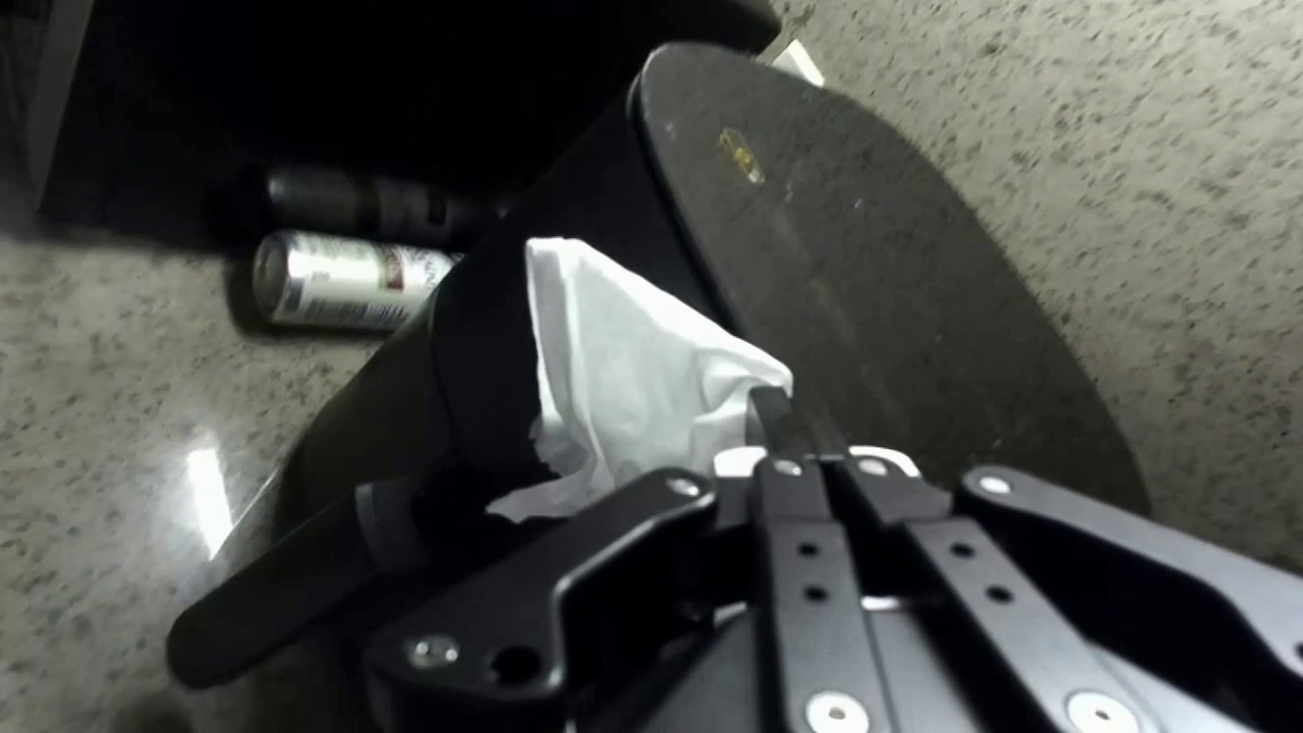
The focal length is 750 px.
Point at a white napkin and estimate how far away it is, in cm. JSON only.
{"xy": [648, 375], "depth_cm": 17.1}
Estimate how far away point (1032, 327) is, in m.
0.366
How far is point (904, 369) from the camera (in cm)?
25.2
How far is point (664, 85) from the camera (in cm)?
25.4
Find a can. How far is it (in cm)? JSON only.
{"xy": [332, 281], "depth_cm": 42.5}
